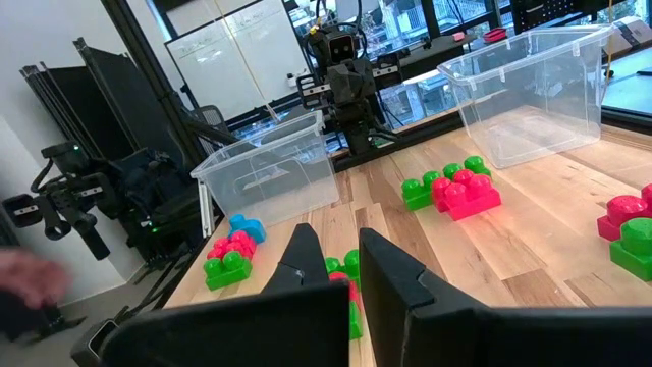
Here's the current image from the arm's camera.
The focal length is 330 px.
the depth at pixel (56,73), in feet?
Its depth is about 8.2 ft.
the depth at pixel (425,54), in feet?
Its depth is about 3.4 ft.
the depth at pixel (11,310), in feet?
Its depth is about 8.4 ft.
the depth at pixel (56,255), in feet?
Its depth is about 9.1 ft.
the depth at pixel (109,240), in feet?
Its depth is about 9.3 ft.
